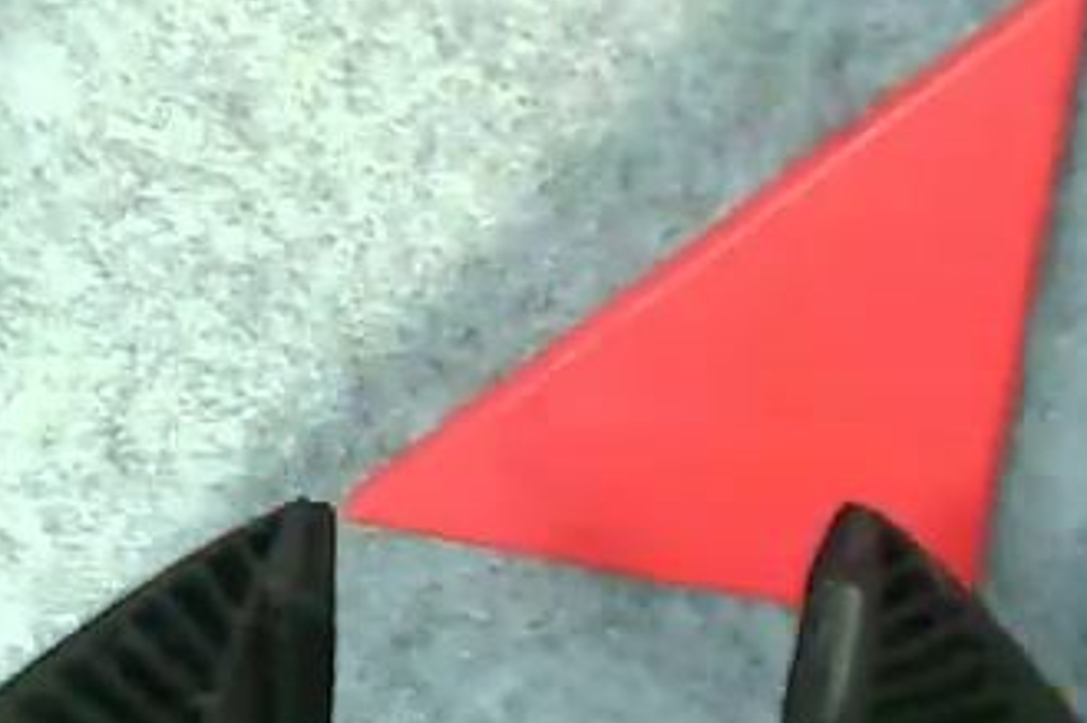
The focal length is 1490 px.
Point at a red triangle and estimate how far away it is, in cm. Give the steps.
Pixel: (787, 364)
Edges: (706, 231), (960, 577)
Size in pixels = sqrt((960 - 706)^2 + (577 - 231)^2) = 429 px
True size: about 4.6 cm
Depth = focal length * true size / size in pixels = 1490 * 4.6 / 429 = 16.0 cm
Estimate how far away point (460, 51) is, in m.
0.162
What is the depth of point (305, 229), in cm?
17.2
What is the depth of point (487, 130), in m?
0.164
